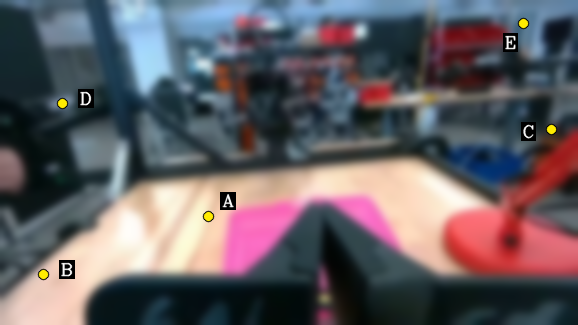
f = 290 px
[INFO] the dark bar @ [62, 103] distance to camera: 2.2 ft
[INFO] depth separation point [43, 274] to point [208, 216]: 0.4 ft
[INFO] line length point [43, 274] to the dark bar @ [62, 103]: 1.4 ft
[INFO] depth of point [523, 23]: 12.6 ft
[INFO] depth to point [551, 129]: 7.3 ft
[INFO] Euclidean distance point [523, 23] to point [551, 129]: 8.2 ft
